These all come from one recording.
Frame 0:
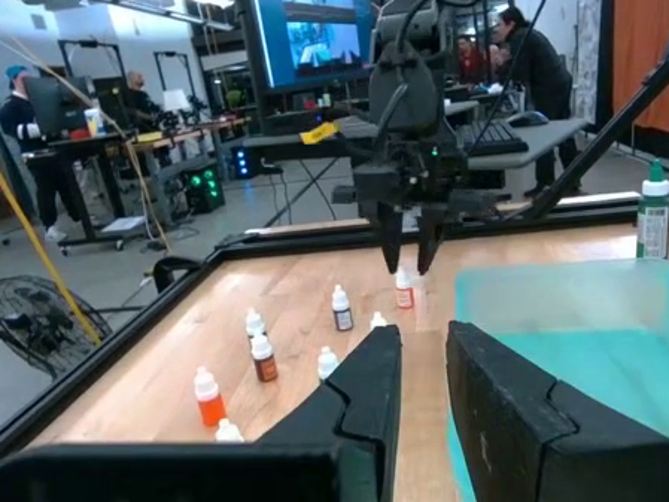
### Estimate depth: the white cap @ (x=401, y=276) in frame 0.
0.57 metres.

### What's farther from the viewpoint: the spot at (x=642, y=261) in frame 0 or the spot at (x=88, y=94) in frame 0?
The spot at (x=88, y=94) in frame 0.

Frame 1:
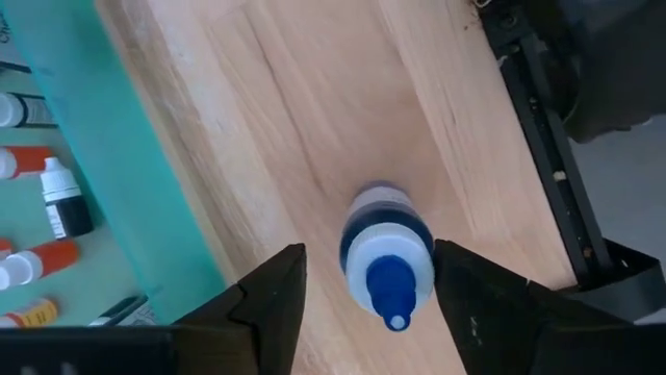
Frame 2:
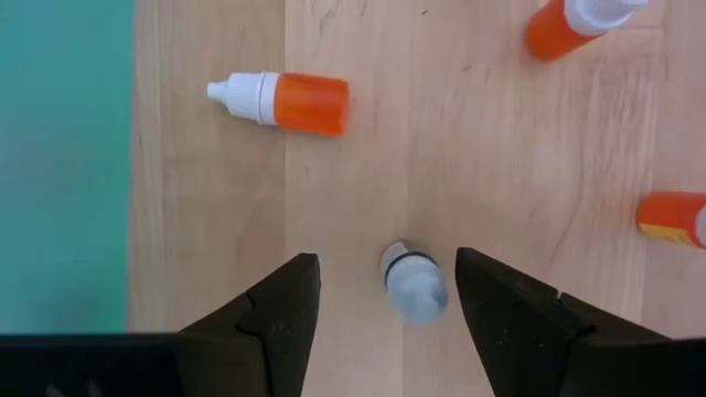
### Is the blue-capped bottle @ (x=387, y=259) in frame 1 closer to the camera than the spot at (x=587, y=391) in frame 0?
Yes.

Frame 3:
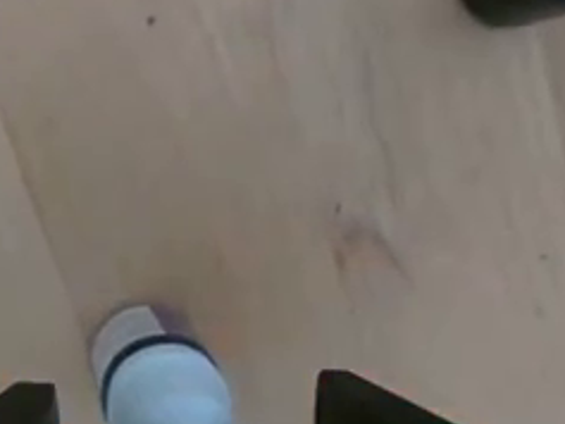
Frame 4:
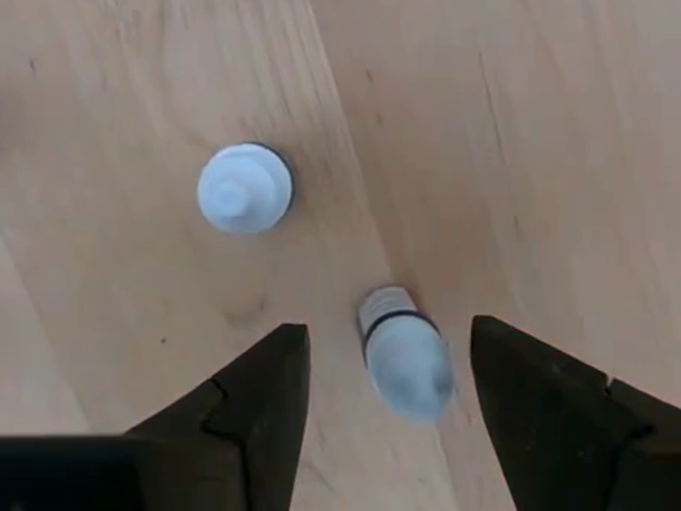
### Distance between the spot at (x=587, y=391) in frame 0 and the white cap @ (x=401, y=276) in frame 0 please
0.26 metres.

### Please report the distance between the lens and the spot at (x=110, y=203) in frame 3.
0.13 metres.

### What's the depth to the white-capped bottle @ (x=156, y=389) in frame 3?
0.10 metres.

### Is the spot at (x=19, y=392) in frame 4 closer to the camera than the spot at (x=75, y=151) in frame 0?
Yes.

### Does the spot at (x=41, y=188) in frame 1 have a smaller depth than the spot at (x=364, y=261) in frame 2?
No.

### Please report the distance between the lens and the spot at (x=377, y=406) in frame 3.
0.09 metres.

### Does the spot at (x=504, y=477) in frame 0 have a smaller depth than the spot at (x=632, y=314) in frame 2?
Yes.

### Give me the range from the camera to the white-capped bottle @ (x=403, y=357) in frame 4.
0.10 metres.

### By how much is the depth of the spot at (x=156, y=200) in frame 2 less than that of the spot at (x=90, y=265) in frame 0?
3.67 metres.

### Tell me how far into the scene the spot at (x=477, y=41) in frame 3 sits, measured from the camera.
0.15 metres.

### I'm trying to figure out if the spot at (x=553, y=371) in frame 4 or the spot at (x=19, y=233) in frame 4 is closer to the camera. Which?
The spot at (x=553, y=371) in frame 4.

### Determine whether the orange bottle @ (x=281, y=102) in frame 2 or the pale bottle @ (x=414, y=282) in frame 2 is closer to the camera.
The pale bottle.

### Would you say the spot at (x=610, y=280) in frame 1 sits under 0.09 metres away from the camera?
No.

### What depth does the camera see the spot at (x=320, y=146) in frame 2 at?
0.13 metres.

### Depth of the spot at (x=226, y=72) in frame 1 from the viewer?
0.19 metres.

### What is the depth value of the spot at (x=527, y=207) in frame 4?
0.13 metres.

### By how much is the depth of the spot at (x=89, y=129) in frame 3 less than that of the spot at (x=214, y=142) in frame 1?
0.07 metres.

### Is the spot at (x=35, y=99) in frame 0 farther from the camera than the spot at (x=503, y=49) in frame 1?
Yes.

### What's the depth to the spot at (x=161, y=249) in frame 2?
0.14 metres.

